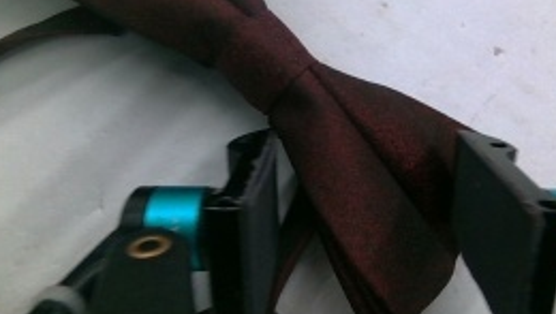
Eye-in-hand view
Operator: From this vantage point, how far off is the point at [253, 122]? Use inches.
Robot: It's about 4.5 inches away.
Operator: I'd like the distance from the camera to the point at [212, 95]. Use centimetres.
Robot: The depth is 11.5 centimetres.
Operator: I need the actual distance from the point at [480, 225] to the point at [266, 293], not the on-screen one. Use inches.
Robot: Somewhere around 1.5 inches.
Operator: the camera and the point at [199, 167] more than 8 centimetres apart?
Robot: Yes
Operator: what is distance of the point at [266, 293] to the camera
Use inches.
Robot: It's roughly 3.1 inches from the lens.
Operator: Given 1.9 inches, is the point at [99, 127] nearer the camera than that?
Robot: No
